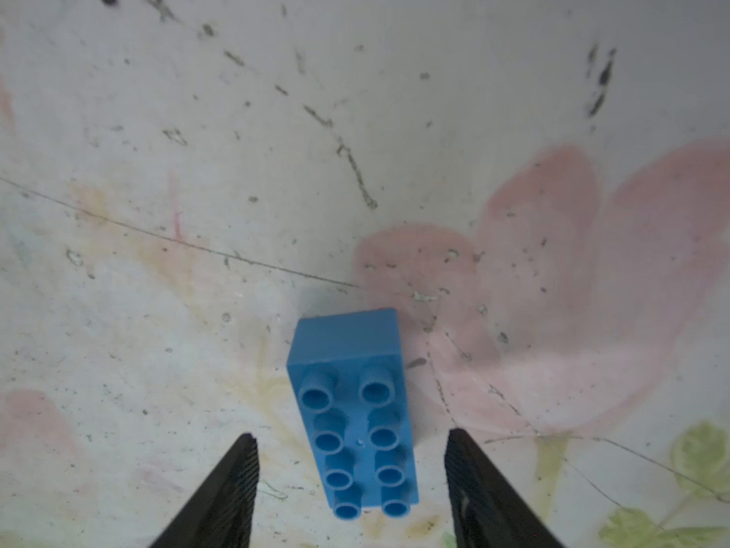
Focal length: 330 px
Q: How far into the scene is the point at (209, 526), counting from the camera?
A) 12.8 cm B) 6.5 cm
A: B
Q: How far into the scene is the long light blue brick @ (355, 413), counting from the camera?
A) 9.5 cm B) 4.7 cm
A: A
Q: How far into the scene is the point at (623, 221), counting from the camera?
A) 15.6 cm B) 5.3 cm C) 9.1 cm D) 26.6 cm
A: C
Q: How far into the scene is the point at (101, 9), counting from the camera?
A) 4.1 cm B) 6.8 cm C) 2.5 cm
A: B
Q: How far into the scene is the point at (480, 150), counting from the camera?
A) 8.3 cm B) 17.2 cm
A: A
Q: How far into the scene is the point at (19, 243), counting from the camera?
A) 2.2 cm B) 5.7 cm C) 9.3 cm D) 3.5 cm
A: C
